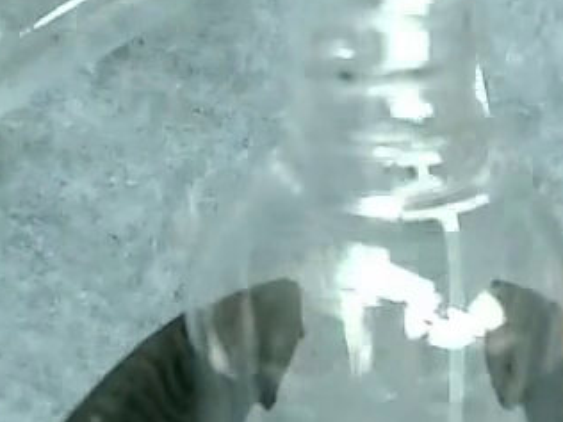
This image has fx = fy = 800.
The spot at pixel 200,397 and the spot at pixel 141,88: which one is nearer to the camera? Use a full sentence.
=> Of the spot at pixel 200,397 and the spot at pixel 141,88, the camera is closer to the spot at pixel 200,397.
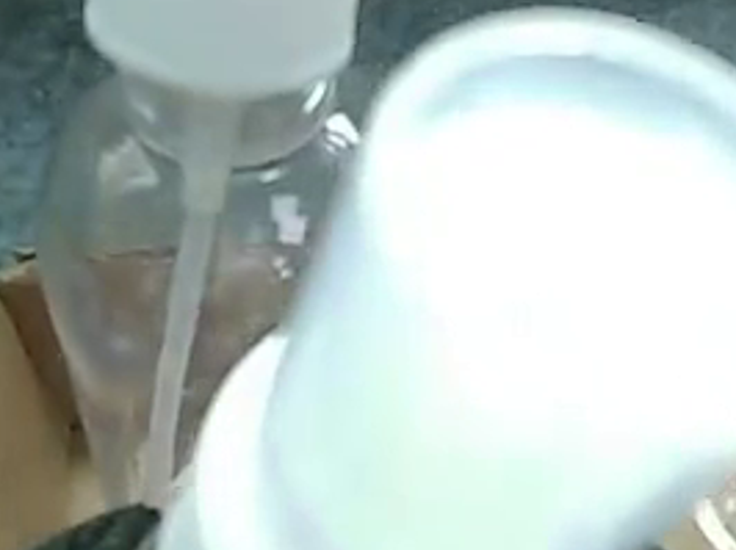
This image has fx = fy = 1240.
The spot at pixel 134,479 and the spot at pixel 120,241: which one is nearer to the camera? Use a full sentence.
=> Of the spot at pixel 134,479 and the spot at pixel 120,241, the camera is closer to the spot at pixel 120,241.
